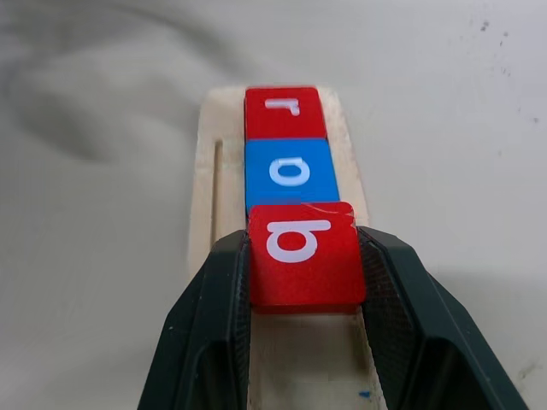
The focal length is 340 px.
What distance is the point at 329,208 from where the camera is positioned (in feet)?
0.33

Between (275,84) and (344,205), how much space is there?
0.294ft

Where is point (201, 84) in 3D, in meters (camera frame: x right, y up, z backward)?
(-0.033, 0.059, -0.165)

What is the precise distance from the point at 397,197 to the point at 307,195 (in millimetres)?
39

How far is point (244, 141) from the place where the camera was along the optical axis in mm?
140

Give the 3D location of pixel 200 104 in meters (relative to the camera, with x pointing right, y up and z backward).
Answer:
(-0.032, 0.047, -0.157)

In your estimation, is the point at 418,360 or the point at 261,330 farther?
the point at 261,330

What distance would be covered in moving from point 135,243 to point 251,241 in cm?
4.7

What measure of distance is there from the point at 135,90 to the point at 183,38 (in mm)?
46

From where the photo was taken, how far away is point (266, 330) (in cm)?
10.0

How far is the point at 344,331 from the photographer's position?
0.10 metres

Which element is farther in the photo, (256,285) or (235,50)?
(235,50)

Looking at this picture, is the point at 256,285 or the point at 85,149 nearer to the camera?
the point at 256,285

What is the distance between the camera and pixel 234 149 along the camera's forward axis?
13.9 centimetres

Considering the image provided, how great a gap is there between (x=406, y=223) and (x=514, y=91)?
10.4 cm

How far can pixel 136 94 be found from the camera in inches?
6.35

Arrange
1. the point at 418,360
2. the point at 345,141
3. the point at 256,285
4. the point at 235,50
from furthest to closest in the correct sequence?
the point at 235,50 > the point at 345,141 > the point at 256,285 > the point at 418,360

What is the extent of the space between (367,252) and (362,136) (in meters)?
0.07

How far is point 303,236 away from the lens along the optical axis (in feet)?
0.31

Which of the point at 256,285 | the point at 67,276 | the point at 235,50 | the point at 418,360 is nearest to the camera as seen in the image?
the point at 418,360

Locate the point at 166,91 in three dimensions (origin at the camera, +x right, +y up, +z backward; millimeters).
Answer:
(-50, 54, -162)

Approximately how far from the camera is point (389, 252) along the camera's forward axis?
0.252 feet

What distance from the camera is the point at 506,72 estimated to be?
0.571 ft
